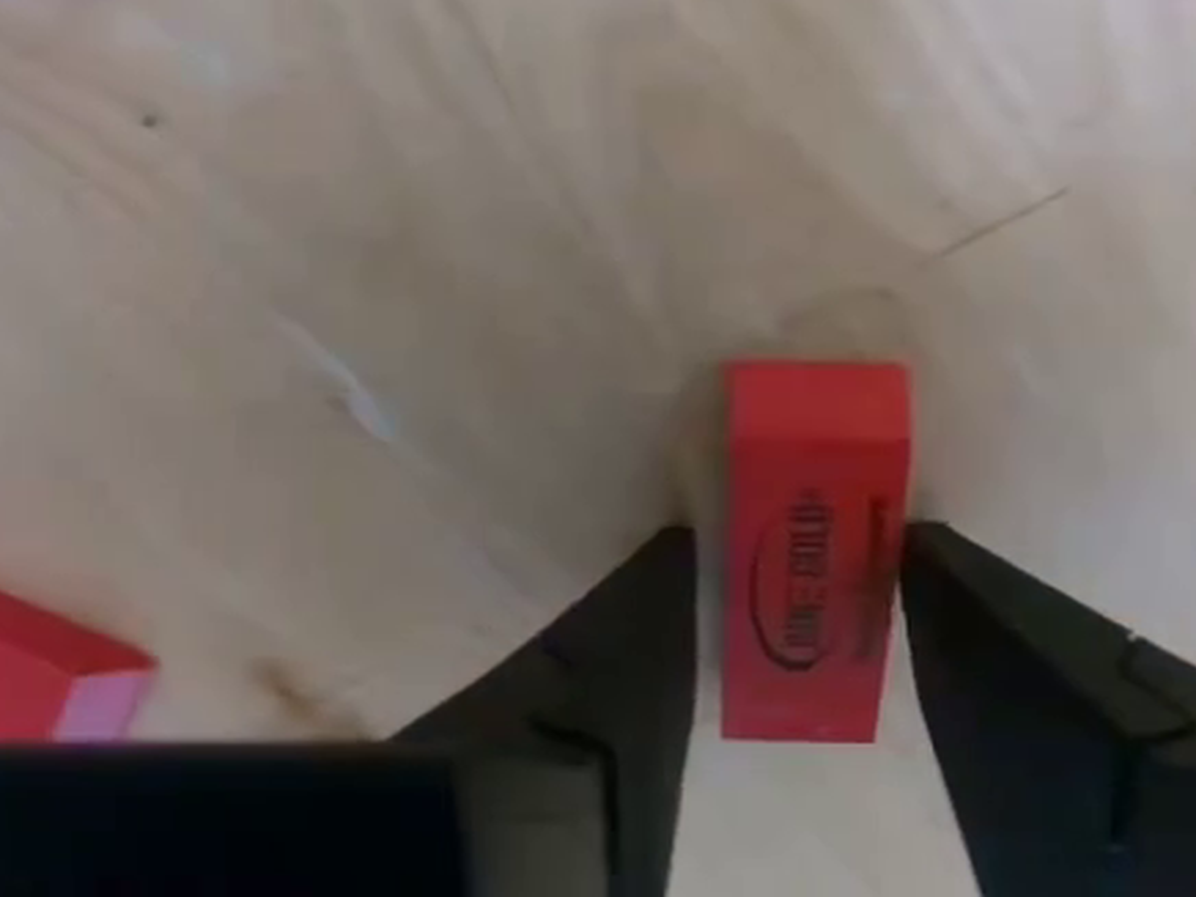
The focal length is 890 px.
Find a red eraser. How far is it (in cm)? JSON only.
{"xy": [821, 412], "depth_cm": 9.0}
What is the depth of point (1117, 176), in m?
0.088
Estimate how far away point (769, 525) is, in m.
0.093
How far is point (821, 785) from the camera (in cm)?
12.0
